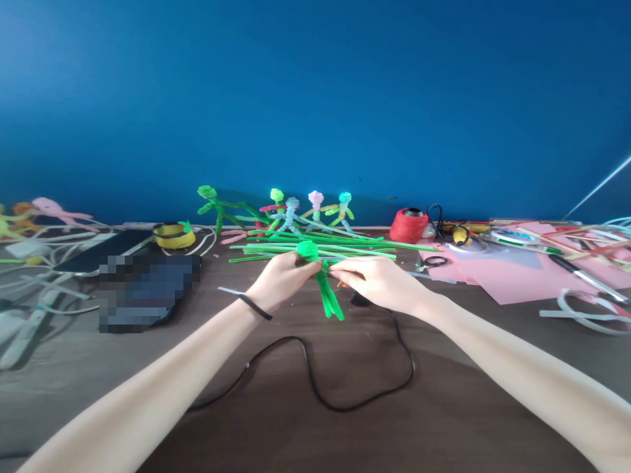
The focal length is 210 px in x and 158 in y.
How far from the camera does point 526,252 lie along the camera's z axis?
39.9 cm

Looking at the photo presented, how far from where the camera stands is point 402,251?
421mm

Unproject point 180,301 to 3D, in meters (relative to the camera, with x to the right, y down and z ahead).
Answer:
(-0.200, 0.129, 0.337)

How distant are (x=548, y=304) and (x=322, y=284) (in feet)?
1.203

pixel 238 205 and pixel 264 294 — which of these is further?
pixel 238 205

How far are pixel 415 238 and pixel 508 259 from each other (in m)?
0.188

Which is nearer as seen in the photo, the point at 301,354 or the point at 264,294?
the point at 264,294

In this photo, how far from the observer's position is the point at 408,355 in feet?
0.784

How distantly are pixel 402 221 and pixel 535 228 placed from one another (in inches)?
13.65

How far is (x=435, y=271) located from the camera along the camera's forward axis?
364 millimetres

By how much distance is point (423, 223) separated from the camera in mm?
407

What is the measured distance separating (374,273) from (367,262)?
1.7cm

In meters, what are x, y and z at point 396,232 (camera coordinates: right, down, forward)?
(0.177, -0.011, 0.441)

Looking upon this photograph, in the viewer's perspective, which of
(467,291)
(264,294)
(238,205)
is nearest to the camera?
(264,294)

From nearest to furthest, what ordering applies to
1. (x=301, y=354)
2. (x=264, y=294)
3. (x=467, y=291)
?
(x=264, y=294) → (x=301, y=354) → (x=467, y=291)

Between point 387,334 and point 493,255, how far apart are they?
32.4 cm

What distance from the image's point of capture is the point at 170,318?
0.312 metres

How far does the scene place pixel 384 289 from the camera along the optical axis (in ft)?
0.689

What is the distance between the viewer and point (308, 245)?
283mm

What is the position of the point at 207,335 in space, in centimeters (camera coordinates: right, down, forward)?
(-9.4, 11.7, 19.5)

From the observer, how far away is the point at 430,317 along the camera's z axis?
19.5 cm

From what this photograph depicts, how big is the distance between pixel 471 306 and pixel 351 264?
23.9 cm
